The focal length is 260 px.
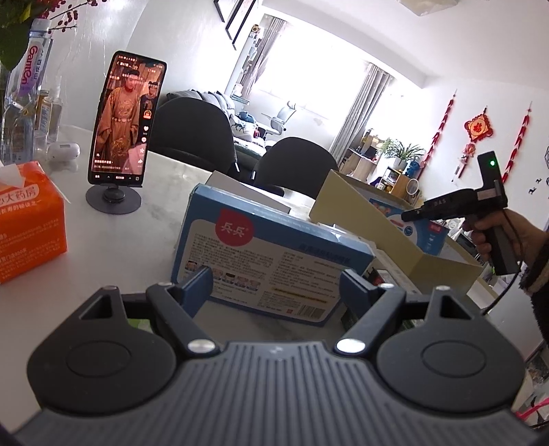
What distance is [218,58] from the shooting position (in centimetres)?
209.0

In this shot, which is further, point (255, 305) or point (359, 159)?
point (359, 159)

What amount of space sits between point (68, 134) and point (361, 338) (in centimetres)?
63.2

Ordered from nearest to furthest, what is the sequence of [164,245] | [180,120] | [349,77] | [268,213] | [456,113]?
[268,213]
[164,245]
[180,120]
[456,113]
[349,77]

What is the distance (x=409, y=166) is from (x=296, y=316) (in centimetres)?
353.3

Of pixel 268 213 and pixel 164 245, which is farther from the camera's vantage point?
pixel 164 245

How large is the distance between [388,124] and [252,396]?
16.111ft

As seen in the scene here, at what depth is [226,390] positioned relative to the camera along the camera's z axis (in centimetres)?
4.2

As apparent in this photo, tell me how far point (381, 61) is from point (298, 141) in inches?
133.98

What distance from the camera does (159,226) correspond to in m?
0.310

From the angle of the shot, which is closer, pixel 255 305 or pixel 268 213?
pixel 268 213

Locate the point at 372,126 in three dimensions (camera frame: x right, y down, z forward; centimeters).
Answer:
(192.7, -172.5, 469.4)

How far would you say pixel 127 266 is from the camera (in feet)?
0.742

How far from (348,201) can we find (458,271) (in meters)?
0.225

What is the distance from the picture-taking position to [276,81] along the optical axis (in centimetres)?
430.0

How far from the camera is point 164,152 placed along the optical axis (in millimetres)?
1114

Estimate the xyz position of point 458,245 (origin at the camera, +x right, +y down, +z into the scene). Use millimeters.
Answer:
(371, 68, 421)

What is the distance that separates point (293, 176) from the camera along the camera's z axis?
1.190 m

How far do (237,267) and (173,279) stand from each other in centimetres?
6.5

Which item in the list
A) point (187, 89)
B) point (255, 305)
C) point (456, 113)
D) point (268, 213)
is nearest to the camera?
point (268, 213)

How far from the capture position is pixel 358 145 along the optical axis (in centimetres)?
487.6

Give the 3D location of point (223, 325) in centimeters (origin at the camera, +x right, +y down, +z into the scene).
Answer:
(-4.9, 10.6, 21.9)

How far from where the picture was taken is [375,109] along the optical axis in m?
4.529
